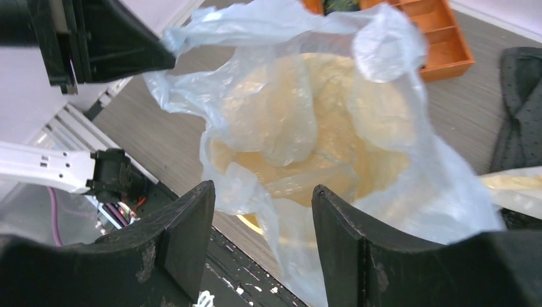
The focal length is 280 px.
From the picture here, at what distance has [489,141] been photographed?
524 mm

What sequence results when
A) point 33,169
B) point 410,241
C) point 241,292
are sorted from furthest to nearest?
1. point 241,292
2. point 33,169
3. point 410,241

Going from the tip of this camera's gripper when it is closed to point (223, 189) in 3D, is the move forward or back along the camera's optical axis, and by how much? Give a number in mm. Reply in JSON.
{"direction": "forward", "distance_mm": 124}

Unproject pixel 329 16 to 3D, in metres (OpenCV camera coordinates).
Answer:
(0.058, -0.131, 0.257)

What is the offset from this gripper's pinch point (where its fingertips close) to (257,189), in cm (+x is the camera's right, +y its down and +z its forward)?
(-0.7, 1.6, 13.8)

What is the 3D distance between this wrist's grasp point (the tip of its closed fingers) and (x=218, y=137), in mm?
155

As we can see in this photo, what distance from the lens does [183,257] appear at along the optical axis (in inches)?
3.79

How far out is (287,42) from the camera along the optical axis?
10.35 inches

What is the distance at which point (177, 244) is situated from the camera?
0.09 metres

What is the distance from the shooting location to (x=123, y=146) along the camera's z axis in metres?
0.64

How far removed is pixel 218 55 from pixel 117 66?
1.542 ft

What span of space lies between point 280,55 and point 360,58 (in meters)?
0.09

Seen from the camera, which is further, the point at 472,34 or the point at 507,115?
the point at 472,34

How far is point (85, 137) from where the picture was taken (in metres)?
0.66

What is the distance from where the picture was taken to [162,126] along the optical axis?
636mm

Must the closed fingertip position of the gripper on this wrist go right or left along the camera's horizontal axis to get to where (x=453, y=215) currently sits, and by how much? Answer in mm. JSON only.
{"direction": "right", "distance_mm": 94}

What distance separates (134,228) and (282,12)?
23.1cm

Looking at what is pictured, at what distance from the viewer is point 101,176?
1.480 feet

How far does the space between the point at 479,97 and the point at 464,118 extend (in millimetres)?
57

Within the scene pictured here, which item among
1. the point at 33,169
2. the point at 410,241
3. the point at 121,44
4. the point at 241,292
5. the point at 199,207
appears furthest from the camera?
the point at 241,292

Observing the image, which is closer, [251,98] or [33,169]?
[251,98]

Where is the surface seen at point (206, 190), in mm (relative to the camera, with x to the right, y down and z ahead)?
(-29, 16, 134)

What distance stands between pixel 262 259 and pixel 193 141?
0.29 metres

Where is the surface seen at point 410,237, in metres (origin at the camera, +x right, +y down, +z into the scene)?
(0.039, 0.022, 0.076)

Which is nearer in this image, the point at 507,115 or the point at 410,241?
the point at 410,241

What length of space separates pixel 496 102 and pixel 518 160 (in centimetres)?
12.9

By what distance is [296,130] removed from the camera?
40.2 cm
